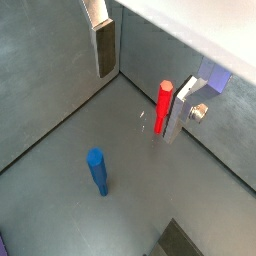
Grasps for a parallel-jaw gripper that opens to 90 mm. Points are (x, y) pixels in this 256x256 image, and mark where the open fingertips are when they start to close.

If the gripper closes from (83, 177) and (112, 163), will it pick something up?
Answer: Yes

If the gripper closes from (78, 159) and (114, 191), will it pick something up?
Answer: Yes

